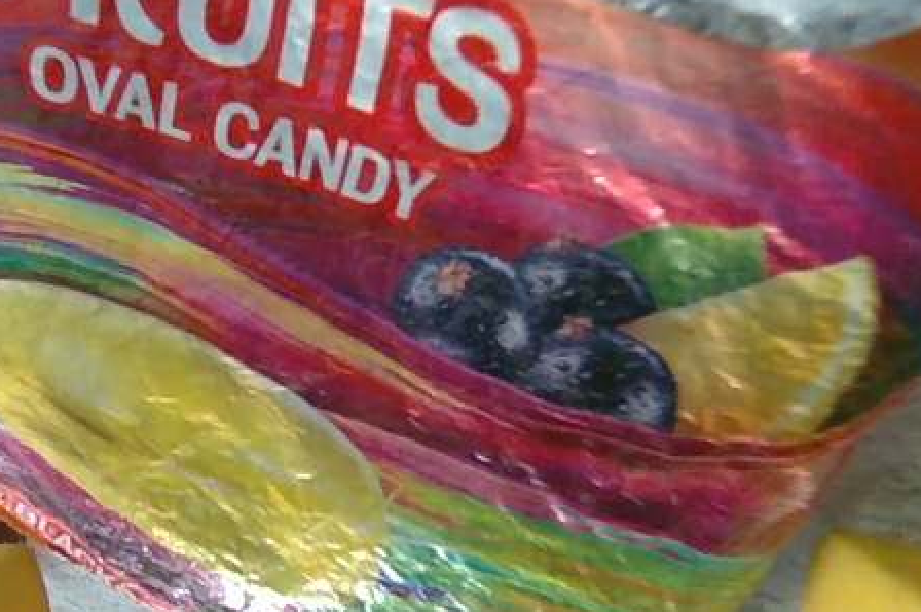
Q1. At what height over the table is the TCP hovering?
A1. The drop is 2.4 cm.

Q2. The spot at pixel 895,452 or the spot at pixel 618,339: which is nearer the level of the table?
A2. The spot at pixel 895,452 is lower.

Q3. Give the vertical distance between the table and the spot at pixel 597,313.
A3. It's 2.6 cm up.

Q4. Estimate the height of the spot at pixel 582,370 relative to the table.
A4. Its height is 2.7 cm.

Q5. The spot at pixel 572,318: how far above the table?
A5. It's 2.6 cm up.

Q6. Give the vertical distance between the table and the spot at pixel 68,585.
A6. Its height is 0.0 cm.

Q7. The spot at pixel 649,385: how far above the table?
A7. Its height is 2.6 cm.

